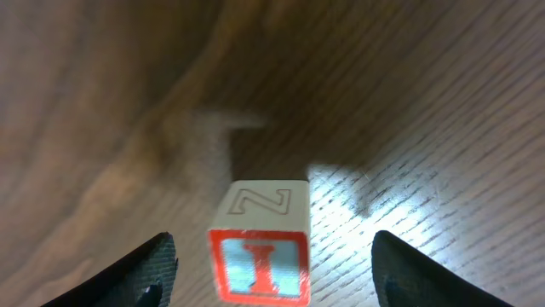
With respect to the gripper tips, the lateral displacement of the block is 0.1 in to the left.
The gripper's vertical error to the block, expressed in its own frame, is 0.7 in up.
